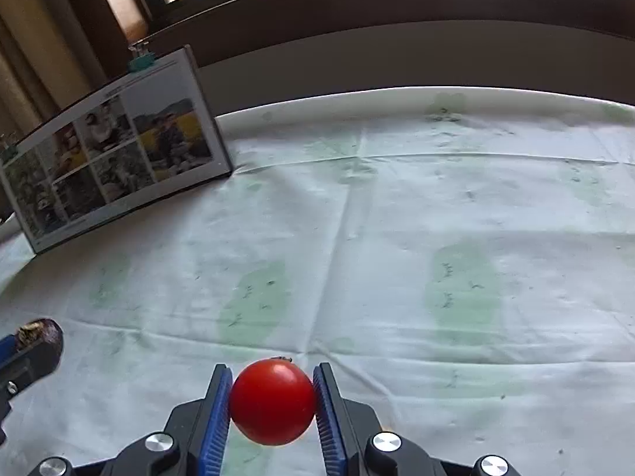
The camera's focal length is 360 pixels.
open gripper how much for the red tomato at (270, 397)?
28 mm.
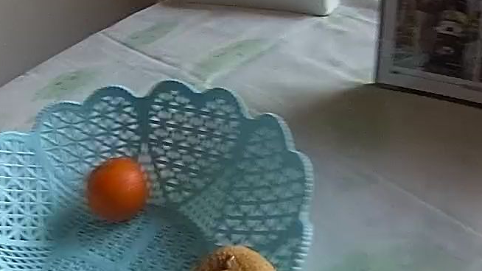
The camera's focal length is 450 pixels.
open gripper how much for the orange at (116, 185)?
37 mm.
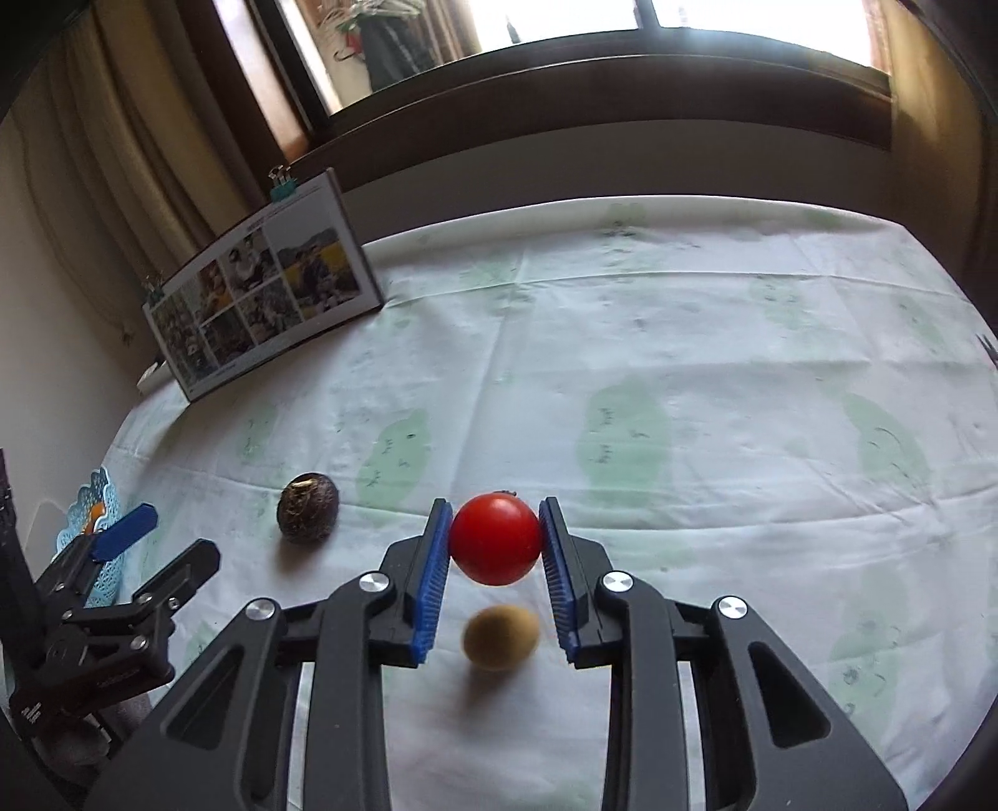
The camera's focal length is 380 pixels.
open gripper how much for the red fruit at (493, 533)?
28 mm.
